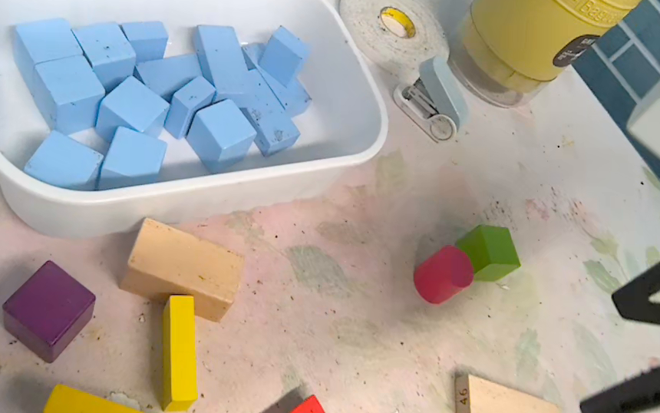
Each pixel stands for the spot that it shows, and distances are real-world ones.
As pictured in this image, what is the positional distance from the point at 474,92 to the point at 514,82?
1.53 inches

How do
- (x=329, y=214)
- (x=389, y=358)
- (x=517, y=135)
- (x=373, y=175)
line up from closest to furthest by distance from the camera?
(x=389, y=358) < (x=329, y=214) < (x=373, y=175) < (x=517, y=135)

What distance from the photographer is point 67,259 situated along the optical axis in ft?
0.90

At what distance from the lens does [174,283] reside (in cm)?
26.8

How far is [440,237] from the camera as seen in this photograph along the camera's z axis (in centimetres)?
41.3

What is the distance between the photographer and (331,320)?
1.093 ft

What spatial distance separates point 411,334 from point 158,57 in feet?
0.81

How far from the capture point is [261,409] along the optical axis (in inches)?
11.30

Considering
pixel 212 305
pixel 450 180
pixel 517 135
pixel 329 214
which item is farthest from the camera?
pixel 517 135

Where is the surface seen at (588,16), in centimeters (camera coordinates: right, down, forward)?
(22.0, -15.3, 44.8)

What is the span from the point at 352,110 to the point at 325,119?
0.101 feet

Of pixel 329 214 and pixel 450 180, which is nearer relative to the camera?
pixel 329 214

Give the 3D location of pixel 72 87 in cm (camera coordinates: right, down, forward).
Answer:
(-15.1, -6.5, 29.0)

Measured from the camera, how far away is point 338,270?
35.4 cm

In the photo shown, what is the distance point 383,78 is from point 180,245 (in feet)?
0.89

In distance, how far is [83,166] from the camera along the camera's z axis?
27.1 centimetres

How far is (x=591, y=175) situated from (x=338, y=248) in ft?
1.11

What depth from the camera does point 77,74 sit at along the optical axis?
0.29 metres

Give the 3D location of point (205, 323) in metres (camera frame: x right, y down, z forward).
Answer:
(-0.072, 0.062, 0.294)

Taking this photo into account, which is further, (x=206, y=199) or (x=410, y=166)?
(x=410, y=166)

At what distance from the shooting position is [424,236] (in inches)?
15.95

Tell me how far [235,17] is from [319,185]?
0.14 m

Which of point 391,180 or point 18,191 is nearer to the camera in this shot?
point 18,191
